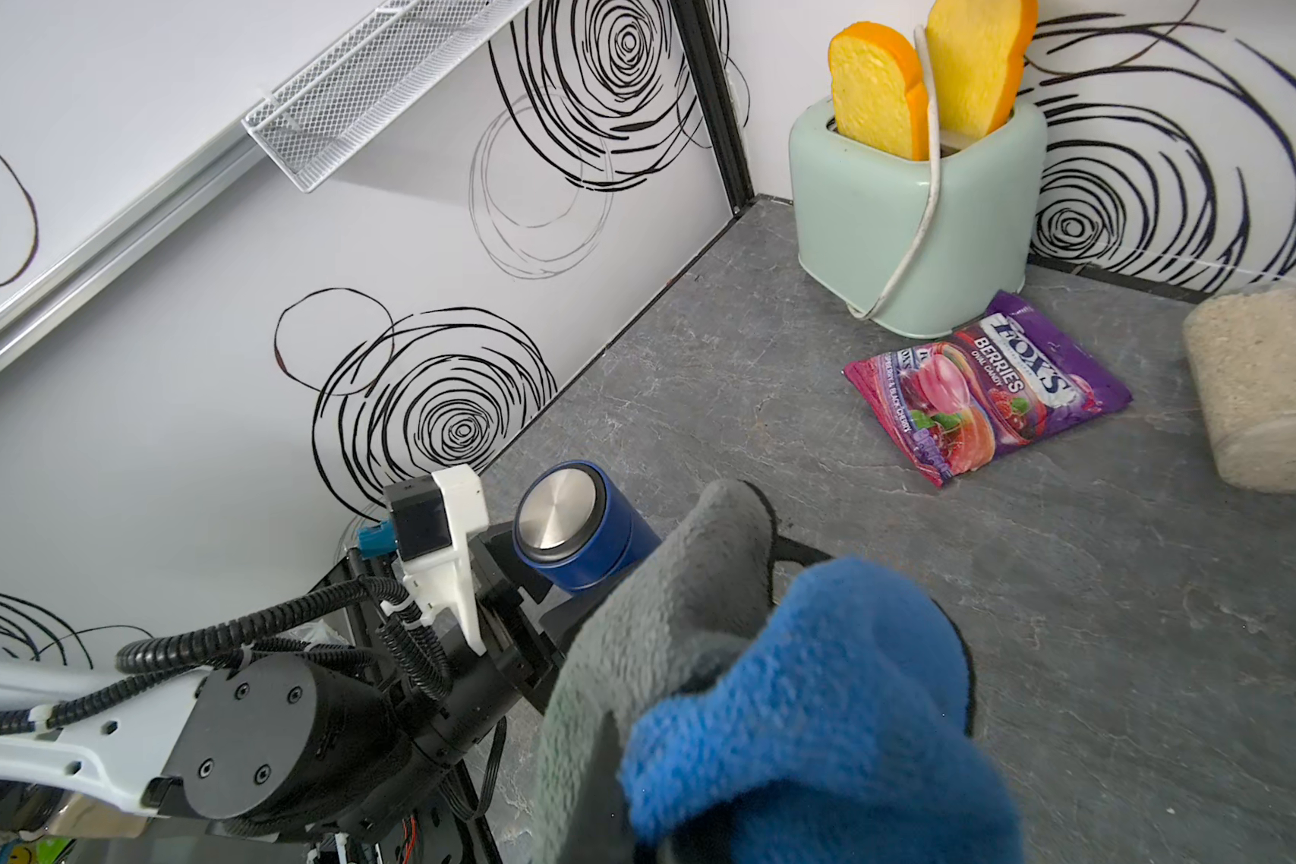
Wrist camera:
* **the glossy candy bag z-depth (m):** 0.42
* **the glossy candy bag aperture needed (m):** 0.11
